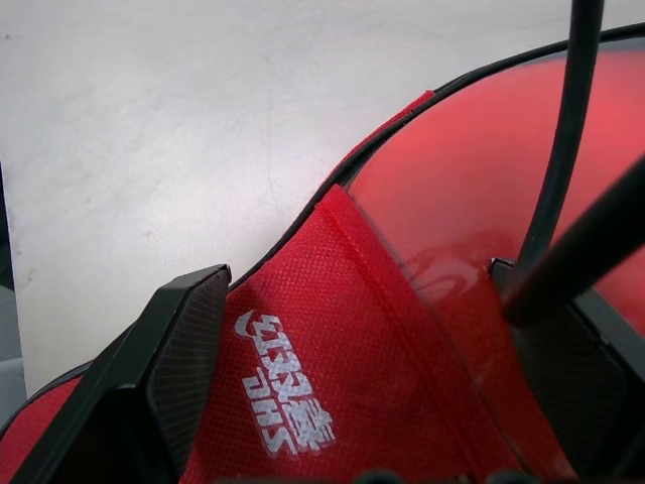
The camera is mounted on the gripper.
[request] Please compute the straight-line distance between the table tennis paddle at column 473, row 212 and the spot at column 540, row 329. Roughly is fine. Tell me briefly.
[reply] Looks like 0.04 meters.
[request] If I'm looking through this camera, how far away is the table tennis paddle at column 473, row 212? Roughly is fine. Tell me briefly.
[reply] Roughly 0.11 meters.
[request] Between the spot at column 452, row 288 and the spot at column 540, row 329, which is nearer the lens? Answer in a sentence.
[reply] The spot at column 540, row 329 sits closer.
[request] Is the spot at column 122, row 256 farther from the camera than the spot at column 523, row 377? True or false?
[reply] True
[request] How far is it from the spot at column 38, row 176 over to the spot at column 456, row 240? Roughly is fine. Tell me briefly.
[reply] Roughly 0.18 meters.
